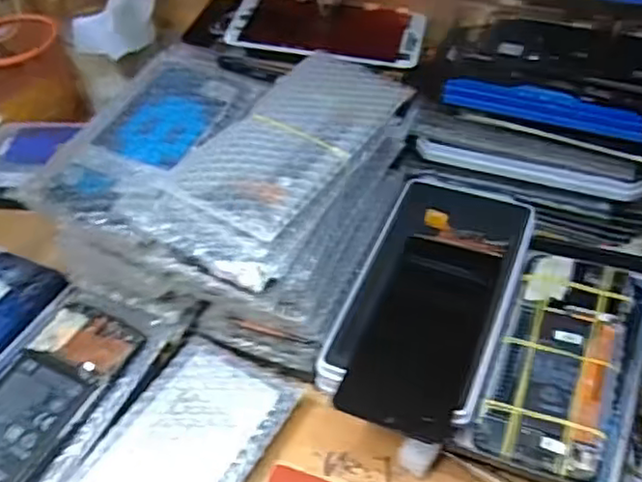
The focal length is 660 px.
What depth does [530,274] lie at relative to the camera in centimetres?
44.7

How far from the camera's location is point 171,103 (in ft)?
1.516

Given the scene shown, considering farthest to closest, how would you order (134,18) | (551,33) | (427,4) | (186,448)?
(134,18), (427,4), (551,33), (186,448)

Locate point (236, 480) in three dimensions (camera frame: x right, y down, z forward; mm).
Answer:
(-51, 143, 391)

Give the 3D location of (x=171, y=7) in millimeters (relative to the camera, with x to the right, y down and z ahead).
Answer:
(-135, -211, 599)

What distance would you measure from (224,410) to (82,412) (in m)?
0.089

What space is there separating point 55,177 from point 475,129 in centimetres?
29.9

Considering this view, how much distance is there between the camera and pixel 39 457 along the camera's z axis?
0.399 meters

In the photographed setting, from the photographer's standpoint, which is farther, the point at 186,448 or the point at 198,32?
the point at 198,32

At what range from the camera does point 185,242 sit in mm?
374

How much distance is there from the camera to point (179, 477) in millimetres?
392

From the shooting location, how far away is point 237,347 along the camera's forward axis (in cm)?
46.3

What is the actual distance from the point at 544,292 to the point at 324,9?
27.4 centimetres

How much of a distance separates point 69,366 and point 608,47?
0.417 m

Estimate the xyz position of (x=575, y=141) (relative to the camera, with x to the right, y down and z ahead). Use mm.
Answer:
(184, -71, 472)

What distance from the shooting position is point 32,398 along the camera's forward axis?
1.380 feet

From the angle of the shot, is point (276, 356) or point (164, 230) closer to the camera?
point (164, 230)

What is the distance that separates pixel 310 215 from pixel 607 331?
197 mm

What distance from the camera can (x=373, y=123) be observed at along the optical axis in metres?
0.427

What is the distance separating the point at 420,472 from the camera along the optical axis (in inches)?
15.70

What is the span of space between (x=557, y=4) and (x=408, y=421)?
0.330 meters

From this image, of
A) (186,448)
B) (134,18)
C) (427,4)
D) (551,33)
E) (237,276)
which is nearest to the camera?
(237,276)

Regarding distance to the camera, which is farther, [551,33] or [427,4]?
[427,4]
